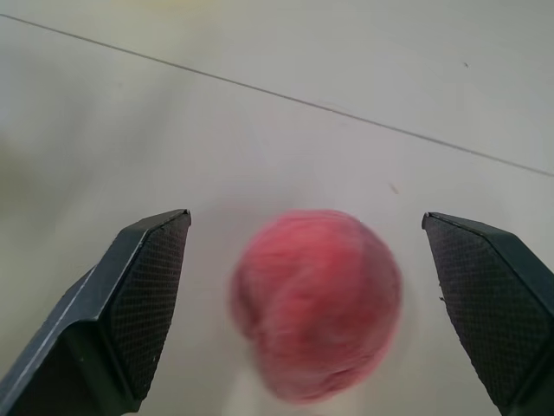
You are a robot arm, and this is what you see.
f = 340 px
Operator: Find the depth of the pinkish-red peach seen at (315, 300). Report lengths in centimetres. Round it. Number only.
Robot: 9
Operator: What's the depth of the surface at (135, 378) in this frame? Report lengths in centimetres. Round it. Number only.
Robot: 7
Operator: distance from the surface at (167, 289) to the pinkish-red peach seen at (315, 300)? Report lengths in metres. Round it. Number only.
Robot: 0.04
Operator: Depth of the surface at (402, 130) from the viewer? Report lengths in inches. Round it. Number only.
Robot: 8
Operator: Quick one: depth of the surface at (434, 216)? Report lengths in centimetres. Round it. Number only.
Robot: 10
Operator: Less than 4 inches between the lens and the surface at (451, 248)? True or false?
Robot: true
